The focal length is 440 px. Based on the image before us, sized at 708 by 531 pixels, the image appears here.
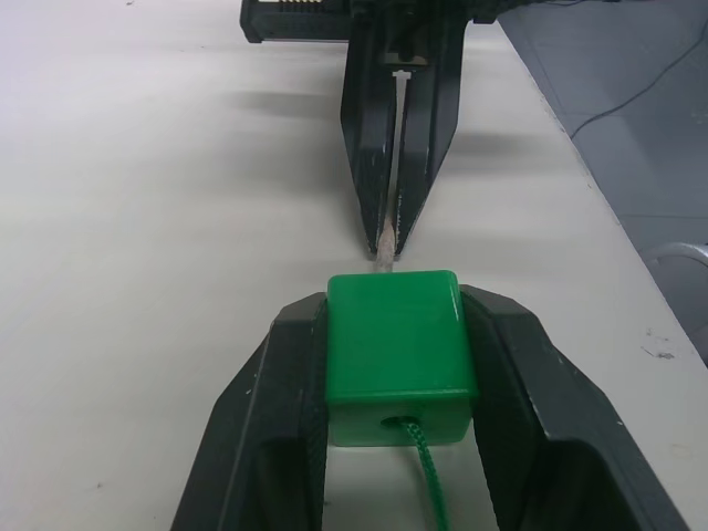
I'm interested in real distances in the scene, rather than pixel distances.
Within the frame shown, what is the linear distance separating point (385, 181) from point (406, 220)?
0.50 inches

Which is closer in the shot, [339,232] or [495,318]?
[495,318]

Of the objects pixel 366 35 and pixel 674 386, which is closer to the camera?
pixel 674 386

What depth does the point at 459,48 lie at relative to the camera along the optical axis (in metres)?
0.126

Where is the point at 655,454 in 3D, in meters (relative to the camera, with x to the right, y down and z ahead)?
(0.066, 0.042, 0.094)

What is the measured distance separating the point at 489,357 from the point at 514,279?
0.057 metres

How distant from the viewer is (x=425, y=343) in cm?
8.2

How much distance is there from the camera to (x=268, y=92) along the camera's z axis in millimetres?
180

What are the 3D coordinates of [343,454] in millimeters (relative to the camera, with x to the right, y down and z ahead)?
(-2, 41, 93)

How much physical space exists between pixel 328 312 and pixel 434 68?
3.19 inches

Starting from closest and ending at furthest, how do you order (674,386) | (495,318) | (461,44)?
1. (495,318)
2. (674,386)
3. (461,44)

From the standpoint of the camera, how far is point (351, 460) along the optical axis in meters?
0.092

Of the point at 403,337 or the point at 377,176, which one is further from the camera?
the point at 377,176

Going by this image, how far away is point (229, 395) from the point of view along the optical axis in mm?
66

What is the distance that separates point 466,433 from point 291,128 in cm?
12.4

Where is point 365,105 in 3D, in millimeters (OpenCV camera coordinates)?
(4, -45, 125)

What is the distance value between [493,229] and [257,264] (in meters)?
0.072

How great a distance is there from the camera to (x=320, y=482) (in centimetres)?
6.9

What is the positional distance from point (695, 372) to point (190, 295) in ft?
0.430

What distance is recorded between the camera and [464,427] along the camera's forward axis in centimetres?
8.6

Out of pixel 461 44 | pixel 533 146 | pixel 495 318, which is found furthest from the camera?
pixel 533 146

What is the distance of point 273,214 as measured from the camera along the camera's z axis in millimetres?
138

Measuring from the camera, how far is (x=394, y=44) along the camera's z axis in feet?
0.413
